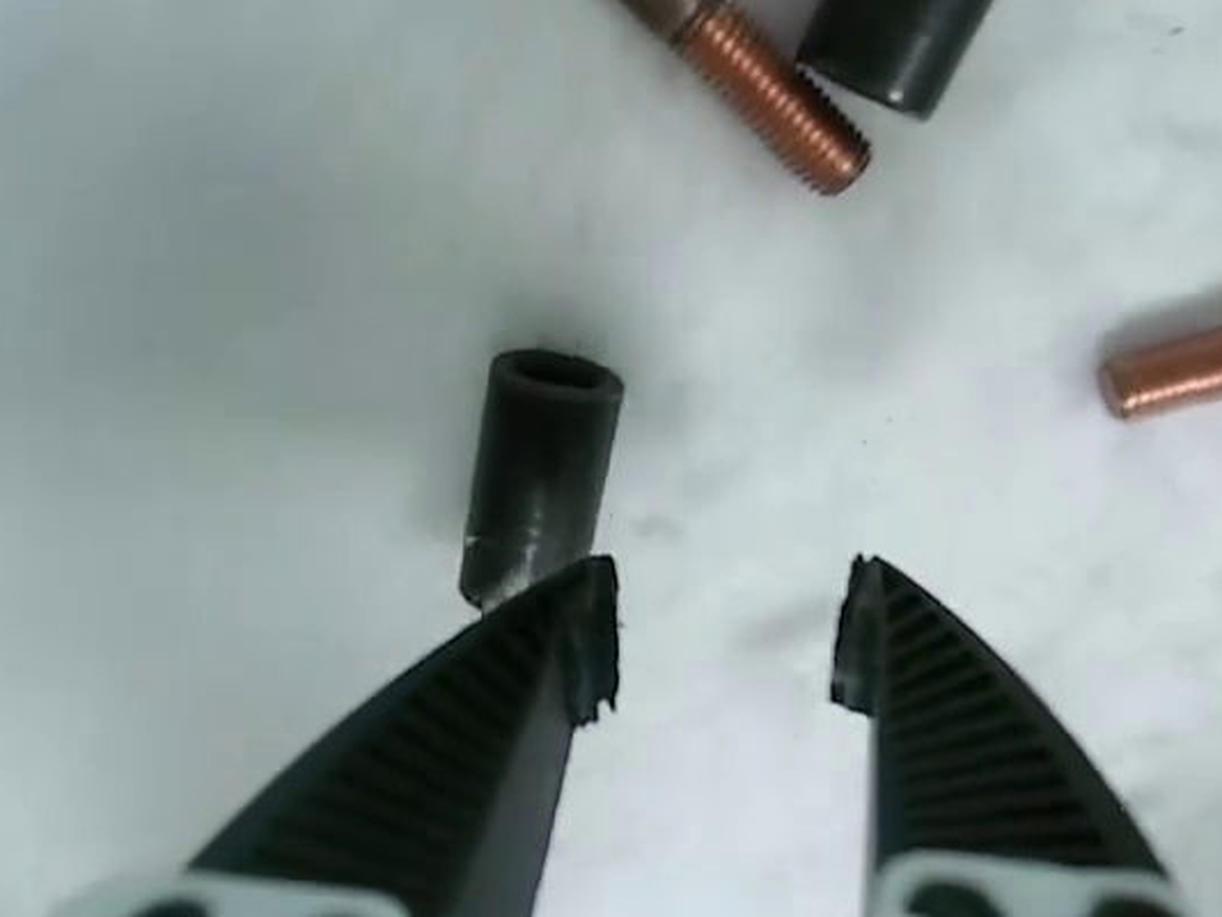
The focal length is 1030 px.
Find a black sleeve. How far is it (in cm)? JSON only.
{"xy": [537, 475], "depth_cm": 13.4}
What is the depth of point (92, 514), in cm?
15.1
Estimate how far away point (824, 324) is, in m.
0.14
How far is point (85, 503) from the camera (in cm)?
15.0
